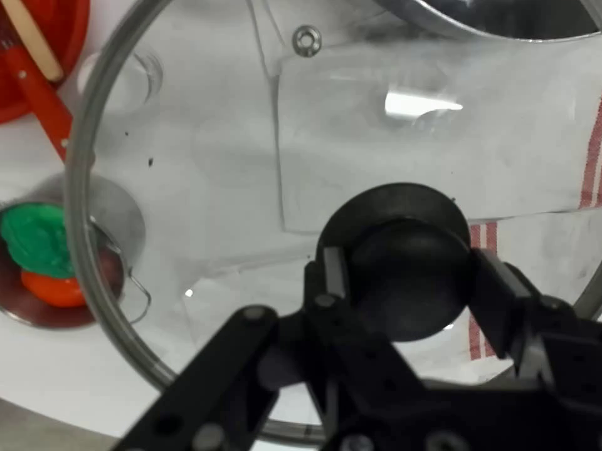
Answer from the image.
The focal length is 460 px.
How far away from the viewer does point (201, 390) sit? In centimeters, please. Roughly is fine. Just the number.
9

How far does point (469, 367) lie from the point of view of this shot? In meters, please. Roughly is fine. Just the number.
0.44

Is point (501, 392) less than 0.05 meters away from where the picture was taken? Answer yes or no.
no

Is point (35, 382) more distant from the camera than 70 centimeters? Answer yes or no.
no

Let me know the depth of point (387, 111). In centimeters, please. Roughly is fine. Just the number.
34

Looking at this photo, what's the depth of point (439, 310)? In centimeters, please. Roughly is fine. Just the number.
16

